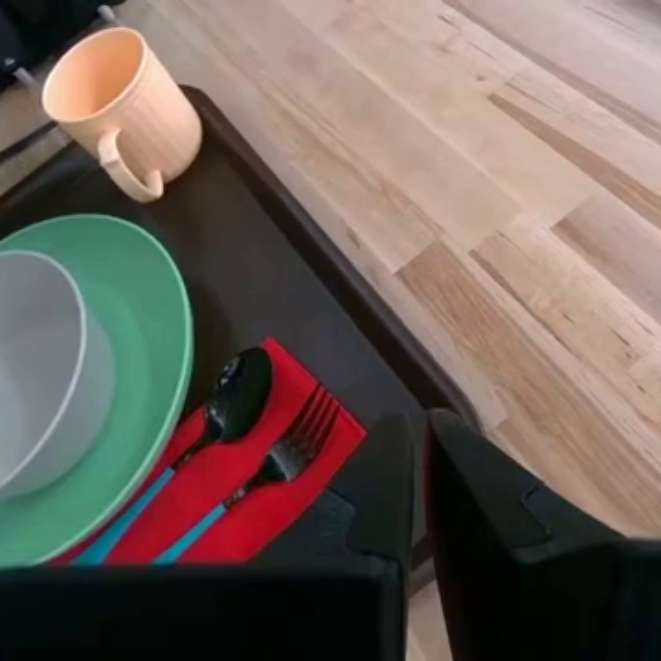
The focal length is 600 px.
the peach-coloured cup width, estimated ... 7.8 centimetres.
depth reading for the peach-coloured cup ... 39.6 centimetres.
